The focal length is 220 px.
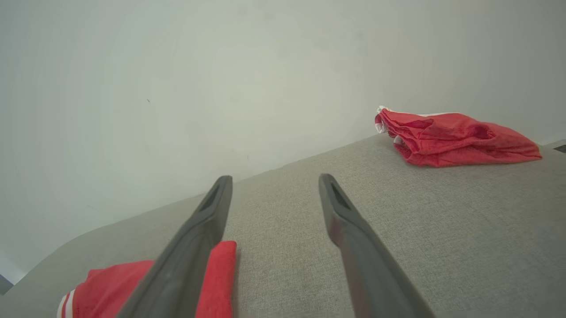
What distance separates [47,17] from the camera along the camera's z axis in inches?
19.92

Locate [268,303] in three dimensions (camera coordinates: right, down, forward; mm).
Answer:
(-14, 118, 200)

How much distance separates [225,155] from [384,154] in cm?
45.0

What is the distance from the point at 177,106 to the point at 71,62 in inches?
11.44

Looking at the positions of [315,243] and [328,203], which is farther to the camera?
[315,243]

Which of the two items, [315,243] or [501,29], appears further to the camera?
[501,29]

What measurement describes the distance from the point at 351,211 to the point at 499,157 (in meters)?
0.306

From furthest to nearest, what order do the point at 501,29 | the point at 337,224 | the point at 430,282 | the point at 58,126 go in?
the point at 58,126, the point at 501,29, the point at 430,282, the point at 337,224

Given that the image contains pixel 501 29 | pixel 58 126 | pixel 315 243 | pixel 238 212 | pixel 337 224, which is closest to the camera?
pixel 337 224

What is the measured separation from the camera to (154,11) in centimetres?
50.8

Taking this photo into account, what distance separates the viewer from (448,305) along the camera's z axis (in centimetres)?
15.7

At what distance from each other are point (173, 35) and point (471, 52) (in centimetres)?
75.4

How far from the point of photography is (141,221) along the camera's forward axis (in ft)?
1.429

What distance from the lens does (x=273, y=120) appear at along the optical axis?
24.22 inches

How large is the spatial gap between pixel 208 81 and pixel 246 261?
1.636 ft

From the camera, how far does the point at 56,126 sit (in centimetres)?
61.4

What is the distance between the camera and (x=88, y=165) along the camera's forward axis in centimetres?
66.4

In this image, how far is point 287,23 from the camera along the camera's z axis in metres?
0.521

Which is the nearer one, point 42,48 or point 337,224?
point 337,224

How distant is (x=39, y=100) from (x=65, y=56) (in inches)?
6.35

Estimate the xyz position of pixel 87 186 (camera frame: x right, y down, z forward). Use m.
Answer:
(-0.635, 0.034, 0.689)

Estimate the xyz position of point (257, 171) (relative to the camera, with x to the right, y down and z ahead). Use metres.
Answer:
(-0.080, -0.013, 0.676)

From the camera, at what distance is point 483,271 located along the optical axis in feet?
0.551
